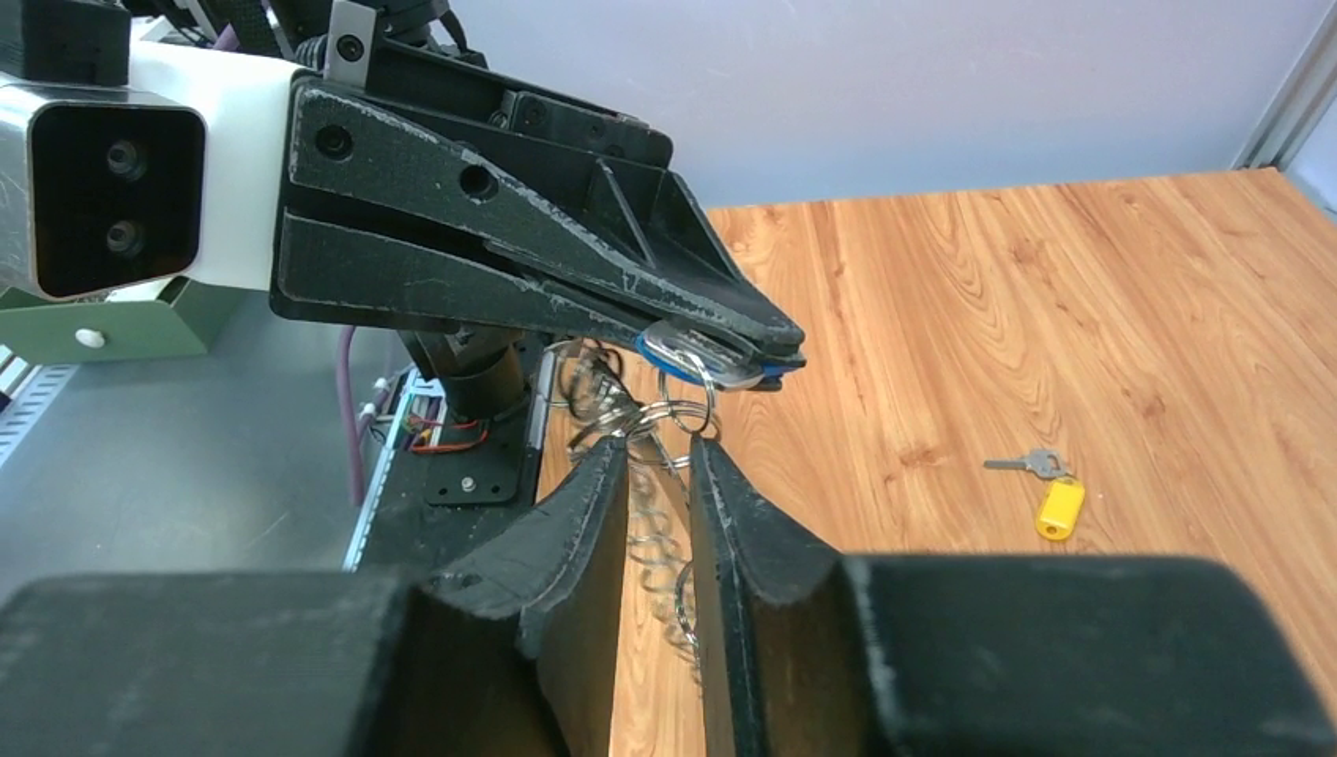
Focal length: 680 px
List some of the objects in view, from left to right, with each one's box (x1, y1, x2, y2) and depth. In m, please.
green box: [0, 278, 246, 364], 0.610 m
silver key: [984, 449, 1069, 479], 0.476 m
yellow key tag: [1036, 478, 1085, 541], 0.444 m

